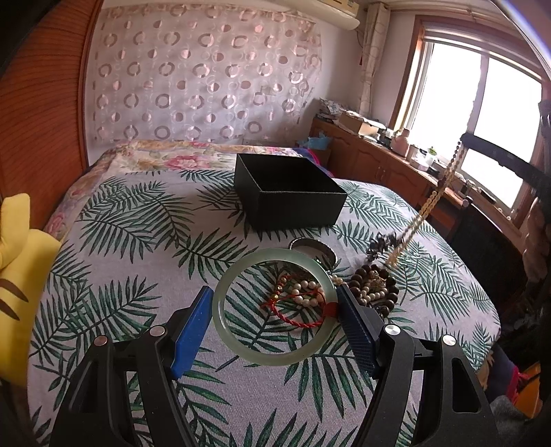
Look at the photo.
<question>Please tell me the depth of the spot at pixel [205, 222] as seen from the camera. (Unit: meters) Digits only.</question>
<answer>0.259</answer>
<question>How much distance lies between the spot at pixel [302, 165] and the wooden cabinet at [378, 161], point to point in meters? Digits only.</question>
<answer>1.405</answer>
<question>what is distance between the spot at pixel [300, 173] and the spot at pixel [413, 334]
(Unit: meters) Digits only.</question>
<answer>0.307</answer>
